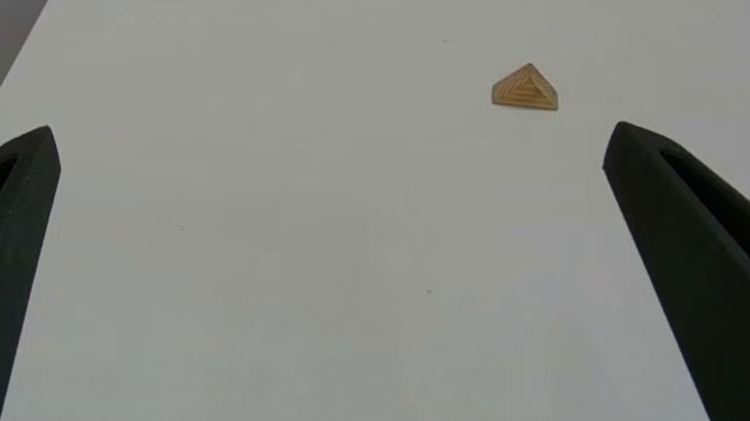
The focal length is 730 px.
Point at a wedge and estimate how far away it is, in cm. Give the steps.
Pixel: (526, 88)
Opposite edges: (495, 83), (554, 88)
Span in pixels = sqrt((554 - 495)^2 + (88 - 83)^2) = 59 px
True span ≈ 4.3 cm
Depth = focal length * true span / span in pixels = 730 * 4.3 / 59 = 53.2 cm
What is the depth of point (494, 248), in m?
0.44
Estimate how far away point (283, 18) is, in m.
0.65
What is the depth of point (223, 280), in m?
0.42
